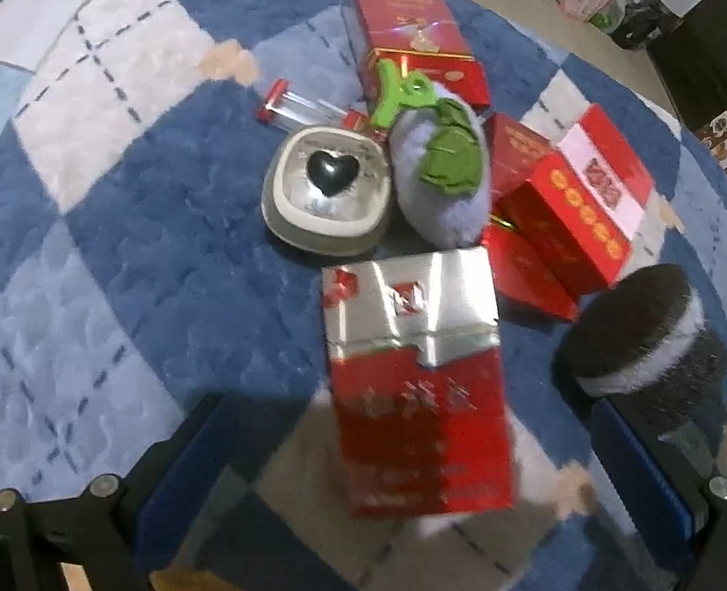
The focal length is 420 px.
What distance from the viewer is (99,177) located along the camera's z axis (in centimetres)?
14.6

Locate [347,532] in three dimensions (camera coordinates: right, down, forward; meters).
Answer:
(-0.008, 0.090, 0.143)

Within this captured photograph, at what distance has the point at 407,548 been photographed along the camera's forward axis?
14.7cm

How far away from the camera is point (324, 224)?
0.140 m

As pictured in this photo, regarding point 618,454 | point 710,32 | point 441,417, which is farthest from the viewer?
point 710,32

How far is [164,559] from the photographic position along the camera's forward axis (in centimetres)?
6.7

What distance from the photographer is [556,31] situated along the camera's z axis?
4.028 ft

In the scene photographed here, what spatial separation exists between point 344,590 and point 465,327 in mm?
113

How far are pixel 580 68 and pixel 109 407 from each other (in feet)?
1.166

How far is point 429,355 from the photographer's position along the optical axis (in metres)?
0.131

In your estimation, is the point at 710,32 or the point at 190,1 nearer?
the point at 190,1

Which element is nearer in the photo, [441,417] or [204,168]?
[441,417]

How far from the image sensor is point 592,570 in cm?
16.0

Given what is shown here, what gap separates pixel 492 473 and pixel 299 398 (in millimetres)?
73

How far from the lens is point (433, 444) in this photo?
12.8 centimetres

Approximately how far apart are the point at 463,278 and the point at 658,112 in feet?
1.042

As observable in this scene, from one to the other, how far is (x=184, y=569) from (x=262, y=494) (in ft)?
0.149

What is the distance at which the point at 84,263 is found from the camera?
0.452 ft

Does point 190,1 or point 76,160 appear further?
point 190,1

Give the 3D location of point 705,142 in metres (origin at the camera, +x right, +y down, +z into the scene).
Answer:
(1.067, -0.481, 0.944)

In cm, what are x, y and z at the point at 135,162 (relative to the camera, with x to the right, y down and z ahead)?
(-9.6, -5.3, 15.1)

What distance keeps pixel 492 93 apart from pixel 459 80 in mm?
49

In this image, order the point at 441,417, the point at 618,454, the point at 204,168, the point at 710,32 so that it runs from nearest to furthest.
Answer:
the point at 618,454, the point at 441,417, the point at 204,168, the point at 710,32
